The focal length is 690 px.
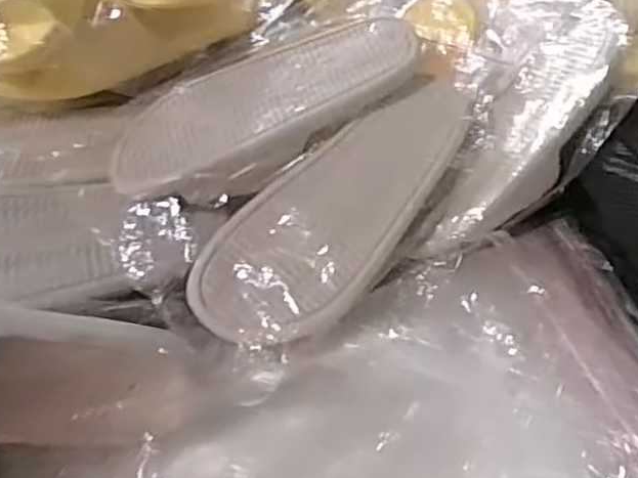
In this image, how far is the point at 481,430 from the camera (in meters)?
0.475

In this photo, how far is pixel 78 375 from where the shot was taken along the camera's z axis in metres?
0.538

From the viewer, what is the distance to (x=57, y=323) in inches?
20.57

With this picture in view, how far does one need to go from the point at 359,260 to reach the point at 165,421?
17.3cm

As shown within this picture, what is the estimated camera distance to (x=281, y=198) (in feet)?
1.742

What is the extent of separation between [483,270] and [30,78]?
1.383ft

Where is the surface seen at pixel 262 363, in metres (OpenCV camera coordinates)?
(-0.035, 0.084, 0.516)

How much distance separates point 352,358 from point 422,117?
19.9 cm

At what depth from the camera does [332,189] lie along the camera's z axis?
0.541m

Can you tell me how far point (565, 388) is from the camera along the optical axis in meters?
0.471

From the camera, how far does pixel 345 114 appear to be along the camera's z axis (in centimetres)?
56.0

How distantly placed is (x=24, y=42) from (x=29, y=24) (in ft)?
0.056

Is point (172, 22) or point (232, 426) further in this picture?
point (172, 22)

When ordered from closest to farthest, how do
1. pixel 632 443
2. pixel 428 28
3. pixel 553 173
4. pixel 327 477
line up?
pixel 632 443 < pixel 327 477 < pixel 553 173 < pixel 428 28

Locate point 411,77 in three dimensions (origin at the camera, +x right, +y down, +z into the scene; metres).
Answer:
(0.078, -0.136, 0.566)

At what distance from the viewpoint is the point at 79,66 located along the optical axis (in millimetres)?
626

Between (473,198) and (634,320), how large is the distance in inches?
6.15

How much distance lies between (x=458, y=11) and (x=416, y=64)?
8.5cm

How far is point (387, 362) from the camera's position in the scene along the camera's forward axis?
53.2cm

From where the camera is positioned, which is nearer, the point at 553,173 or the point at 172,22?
the point at 553,173

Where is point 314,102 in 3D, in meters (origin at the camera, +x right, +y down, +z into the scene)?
(-0.002, -0.111, 0.560)

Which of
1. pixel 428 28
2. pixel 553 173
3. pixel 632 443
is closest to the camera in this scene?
pixel 632 443

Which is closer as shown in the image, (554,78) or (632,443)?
(632,443)
